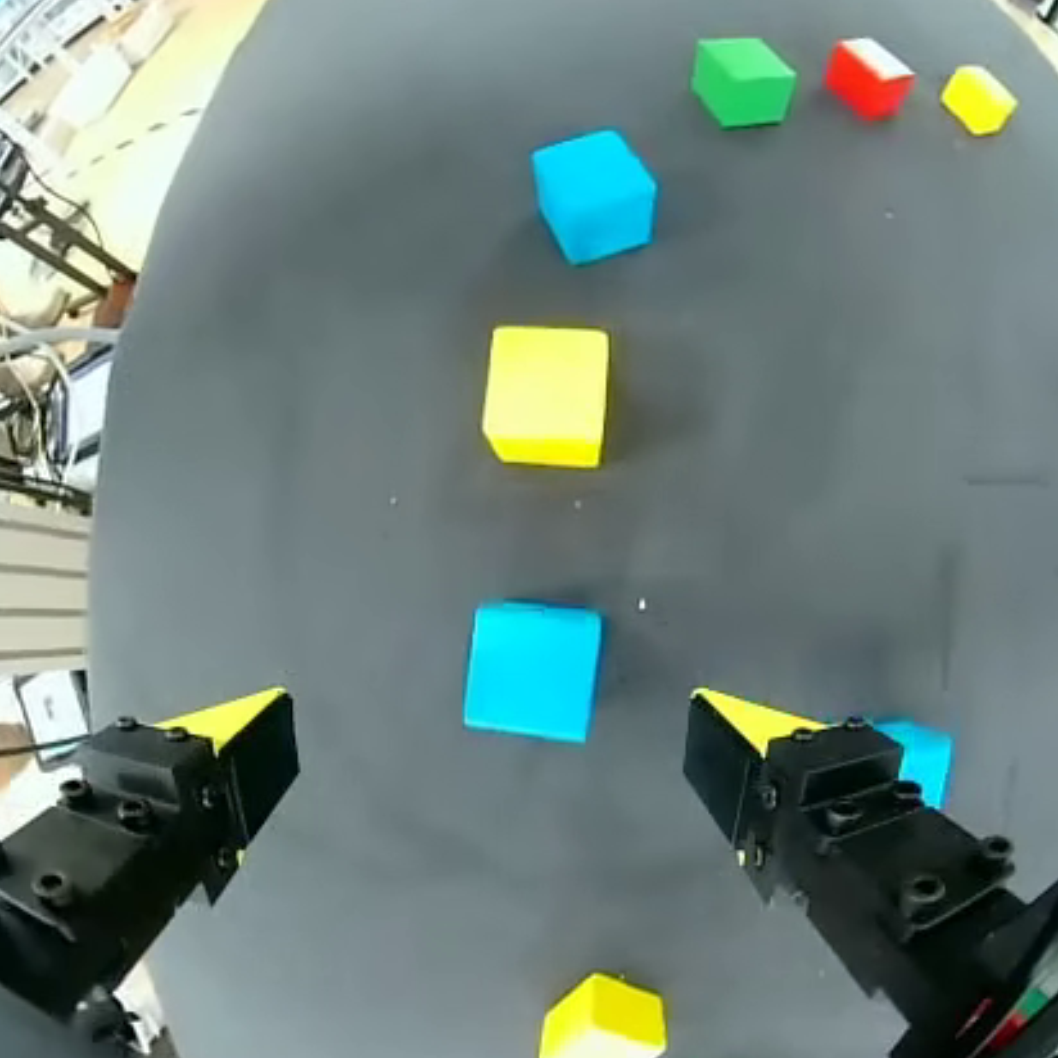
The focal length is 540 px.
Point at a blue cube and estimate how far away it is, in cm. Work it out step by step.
Position in the image: (532, 671)
Edges: (468, 661), (598, 678)
Size in pixels = sqrt((598 - 468)^2 + (678 - 661)^2) = 131 px
Real size: about 3.1 cm
Distance from the camera = focal length * real size / size in pixels = 540 * 3.1 / 131 = 12.8 cm
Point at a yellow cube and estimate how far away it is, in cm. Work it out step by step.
Position in the image: (550, 399)
Edges: (486, 392), (606, 400)
Size in pixels = sqrt((606 - 486)^2 + (400 - 392)^2) = 120 px
Real size: about 3.0 cm
Distance from the camera = focal length * real size / size in pixels = 540 * 3.0 / 120 = 13.5 cm
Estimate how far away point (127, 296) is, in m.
1.108
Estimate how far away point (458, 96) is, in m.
0.191
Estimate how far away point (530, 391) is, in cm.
13.3
